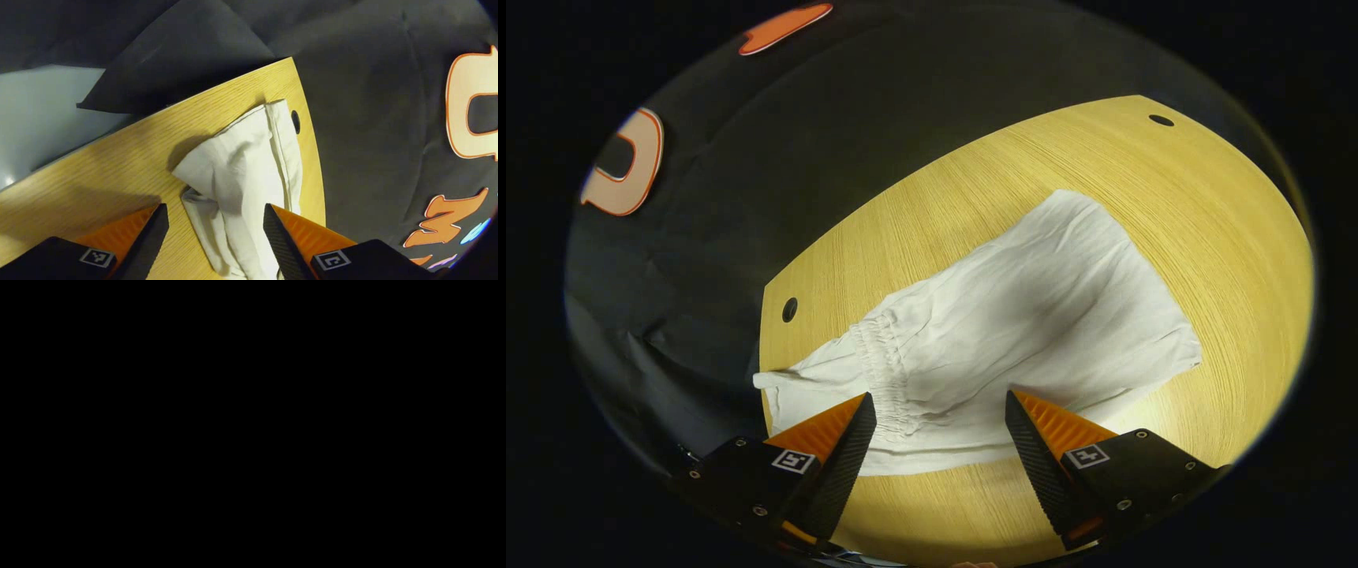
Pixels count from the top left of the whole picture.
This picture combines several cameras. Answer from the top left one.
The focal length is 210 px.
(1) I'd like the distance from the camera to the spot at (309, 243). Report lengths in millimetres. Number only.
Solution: 97
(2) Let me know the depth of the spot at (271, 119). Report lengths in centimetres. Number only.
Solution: 28.3
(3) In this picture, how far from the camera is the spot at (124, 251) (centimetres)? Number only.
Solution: 7.2
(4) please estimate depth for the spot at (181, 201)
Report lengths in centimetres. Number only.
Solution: 17.1
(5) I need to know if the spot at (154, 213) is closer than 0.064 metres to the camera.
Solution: no
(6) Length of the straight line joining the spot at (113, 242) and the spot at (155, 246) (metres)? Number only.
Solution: 0.034
